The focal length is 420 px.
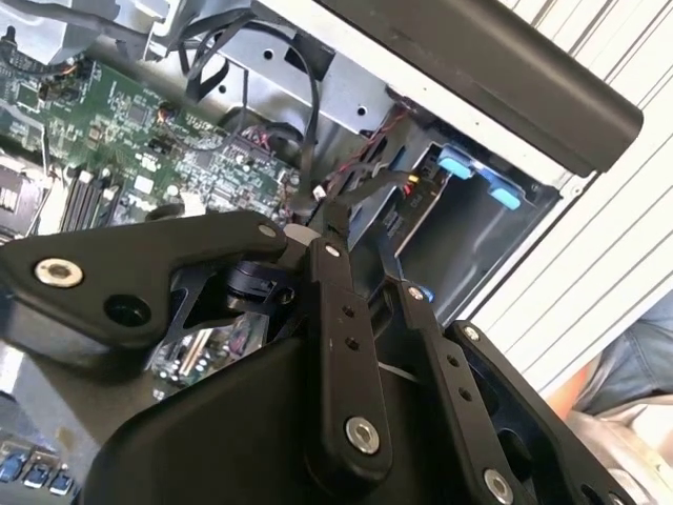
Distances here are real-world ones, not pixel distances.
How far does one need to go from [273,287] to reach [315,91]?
0.158 m

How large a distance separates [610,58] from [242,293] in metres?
0.358

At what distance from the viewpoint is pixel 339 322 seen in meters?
0.087

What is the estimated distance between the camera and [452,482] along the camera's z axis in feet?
0.221

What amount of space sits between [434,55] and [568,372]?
0.453m

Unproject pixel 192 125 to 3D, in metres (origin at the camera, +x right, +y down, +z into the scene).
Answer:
(-0.111, -0.098, 0.323)

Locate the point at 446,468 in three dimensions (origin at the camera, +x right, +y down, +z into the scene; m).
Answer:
(0.019, 0.037, 0.070)

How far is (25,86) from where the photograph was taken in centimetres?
30.5

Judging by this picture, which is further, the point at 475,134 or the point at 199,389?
the point at 475,134

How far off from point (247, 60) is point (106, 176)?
176 millimetres

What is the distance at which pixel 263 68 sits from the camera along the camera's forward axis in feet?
0.764

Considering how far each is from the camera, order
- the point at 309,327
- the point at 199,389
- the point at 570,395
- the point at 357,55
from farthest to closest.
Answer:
the point at 570,395 → the point at 357,55 → the point at 309,327 → the point at 199,389

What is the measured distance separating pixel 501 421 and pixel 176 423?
0.076m

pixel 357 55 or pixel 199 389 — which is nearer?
pixel 199 389

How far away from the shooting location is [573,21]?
30.8 cm

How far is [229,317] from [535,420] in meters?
0.074

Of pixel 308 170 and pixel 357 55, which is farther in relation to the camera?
pixel 308 170

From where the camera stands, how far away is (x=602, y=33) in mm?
312

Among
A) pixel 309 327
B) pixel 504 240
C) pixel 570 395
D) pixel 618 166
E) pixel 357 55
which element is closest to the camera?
pixel 309 327

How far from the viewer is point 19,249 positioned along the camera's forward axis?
6.5 centimetres

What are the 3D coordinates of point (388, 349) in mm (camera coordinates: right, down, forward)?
(14, 26, 109)

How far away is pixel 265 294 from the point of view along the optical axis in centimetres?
11.4

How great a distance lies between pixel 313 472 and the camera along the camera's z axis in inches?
2.42
